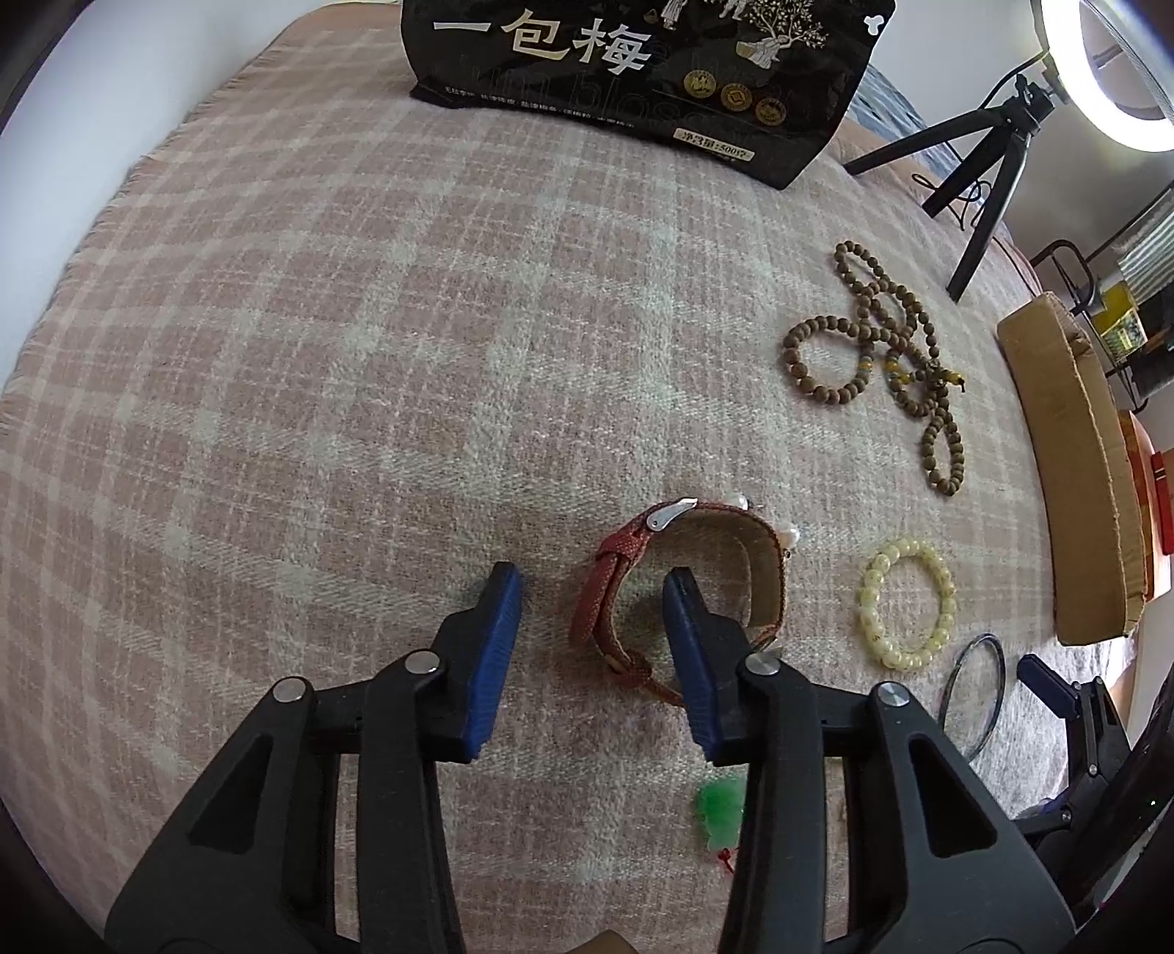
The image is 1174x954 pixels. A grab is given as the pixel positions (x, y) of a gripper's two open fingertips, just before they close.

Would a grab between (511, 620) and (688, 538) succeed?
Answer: No

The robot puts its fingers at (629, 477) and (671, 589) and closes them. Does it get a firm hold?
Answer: Yes

